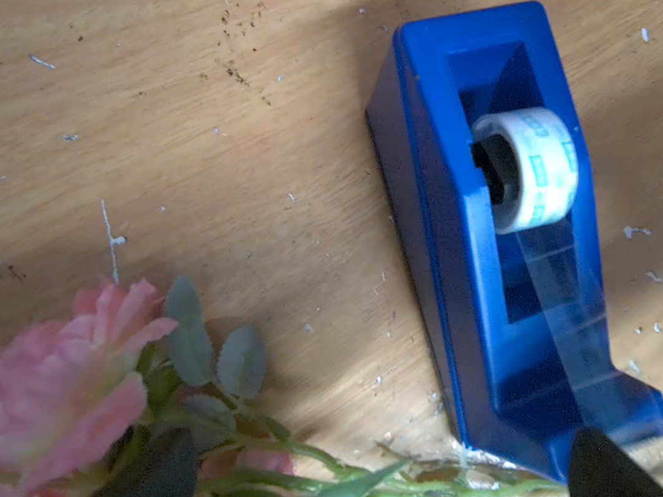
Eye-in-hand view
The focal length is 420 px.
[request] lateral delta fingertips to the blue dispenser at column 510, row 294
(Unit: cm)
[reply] 4.7 cm right
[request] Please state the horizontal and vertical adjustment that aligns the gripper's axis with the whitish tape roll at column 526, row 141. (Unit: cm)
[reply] 4.7 cm right, 4.9 cm up
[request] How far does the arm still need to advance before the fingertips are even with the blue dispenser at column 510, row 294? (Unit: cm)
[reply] 5.3 cm
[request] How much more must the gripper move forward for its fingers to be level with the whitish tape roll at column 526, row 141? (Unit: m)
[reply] 0.061 m
